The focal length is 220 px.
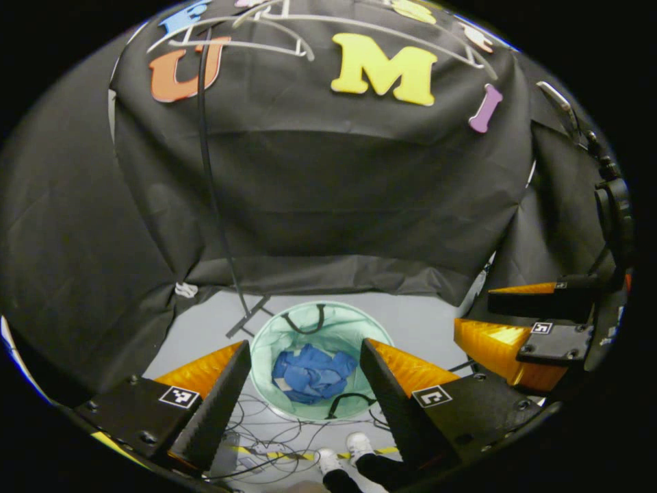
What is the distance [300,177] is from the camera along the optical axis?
23.45 inches

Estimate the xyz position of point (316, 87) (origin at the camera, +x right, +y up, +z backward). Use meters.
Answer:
(-0.018, 0.462, -0.416)

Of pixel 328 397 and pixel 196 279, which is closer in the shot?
pixel 328 397

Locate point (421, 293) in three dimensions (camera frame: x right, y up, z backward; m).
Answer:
(0.510, -0.285, -1.093)

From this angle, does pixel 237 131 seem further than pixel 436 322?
No

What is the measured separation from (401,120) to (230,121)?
46.6 centimetres

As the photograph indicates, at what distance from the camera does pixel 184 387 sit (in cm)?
7.0

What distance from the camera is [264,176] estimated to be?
57.8 cm

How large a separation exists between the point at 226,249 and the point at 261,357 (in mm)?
351

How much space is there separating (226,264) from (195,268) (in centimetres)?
15.0

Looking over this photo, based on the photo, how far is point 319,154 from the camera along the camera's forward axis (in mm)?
551

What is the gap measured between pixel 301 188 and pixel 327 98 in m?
0.311

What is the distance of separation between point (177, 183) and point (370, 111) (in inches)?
25.26

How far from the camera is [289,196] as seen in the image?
64.2cm

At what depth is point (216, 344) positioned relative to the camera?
31.17 inches

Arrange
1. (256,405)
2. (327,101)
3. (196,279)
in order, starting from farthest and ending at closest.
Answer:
1. (196,279)
2. (256,405)
3. (327,101)

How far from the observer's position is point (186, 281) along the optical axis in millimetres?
846

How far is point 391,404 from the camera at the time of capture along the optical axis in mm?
86

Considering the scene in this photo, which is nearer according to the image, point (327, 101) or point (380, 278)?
point (327, 101)

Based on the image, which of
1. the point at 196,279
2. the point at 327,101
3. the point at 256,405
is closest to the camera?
the point at 327,101

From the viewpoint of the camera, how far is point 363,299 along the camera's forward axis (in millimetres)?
1044

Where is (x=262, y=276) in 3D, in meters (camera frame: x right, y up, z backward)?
(-0.296, -0.152, -0.942)

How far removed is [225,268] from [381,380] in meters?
0.914
